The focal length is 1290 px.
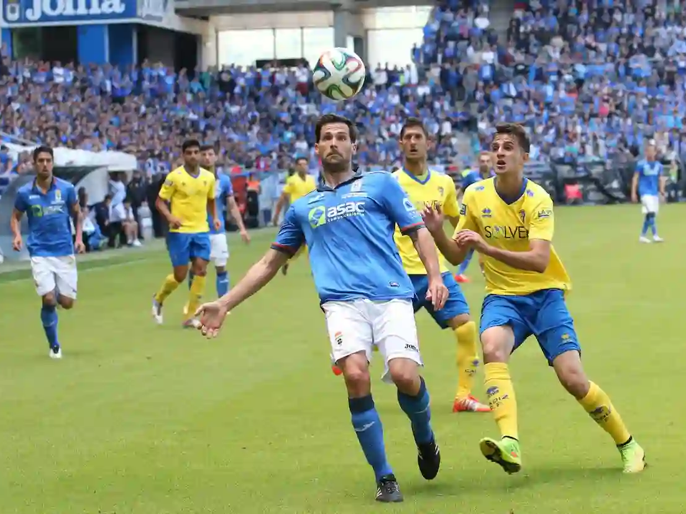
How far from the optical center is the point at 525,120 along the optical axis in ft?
152

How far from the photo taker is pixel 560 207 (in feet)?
135

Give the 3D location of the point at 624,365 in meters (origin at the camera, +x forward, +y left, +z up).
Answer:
(11.56, -2.52, -0.97)

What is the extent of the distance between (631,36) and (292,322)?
36728mm

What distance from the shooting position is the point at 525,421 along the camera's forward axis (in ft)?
29.6

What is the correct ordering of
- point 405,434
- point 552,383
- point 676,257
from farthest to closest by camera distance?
point 676,257, point 552,383, point 405,434

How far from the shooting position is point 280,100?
155 feet

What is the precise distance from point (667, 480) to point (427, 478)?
4.29 feet

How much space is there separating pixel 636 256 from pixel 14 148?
14.8 metres

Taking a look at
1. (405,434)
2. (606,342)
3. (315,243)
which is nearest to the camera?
(315,243)

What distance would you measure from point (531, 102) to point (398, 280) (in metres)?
41.0

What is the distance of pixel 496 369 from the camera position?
7238 mm

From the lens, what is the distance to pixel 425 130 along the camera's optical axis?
1003 cm

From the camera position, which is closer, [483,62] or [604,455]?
[604,455]

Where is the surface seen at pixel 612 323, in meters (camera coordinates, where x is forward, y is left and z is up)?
(14.58, -3.04, -0.75)

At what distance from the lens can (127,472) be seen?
25.3 ft

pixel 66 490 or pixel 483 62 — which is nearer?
pixel 66 490

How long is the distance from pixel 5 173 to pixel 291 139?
61.5 feet

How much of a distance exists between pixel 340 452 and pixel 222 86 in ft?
133

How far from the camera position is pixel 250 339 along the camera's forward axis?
14.1 m

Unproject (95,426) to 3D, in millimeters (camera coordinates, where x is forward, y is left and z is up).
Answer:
(9320, 1786, -1222)

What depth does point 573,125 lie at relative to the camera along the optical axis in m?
46.1

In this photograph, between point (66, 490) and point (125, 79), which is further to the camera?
point (125, 79)
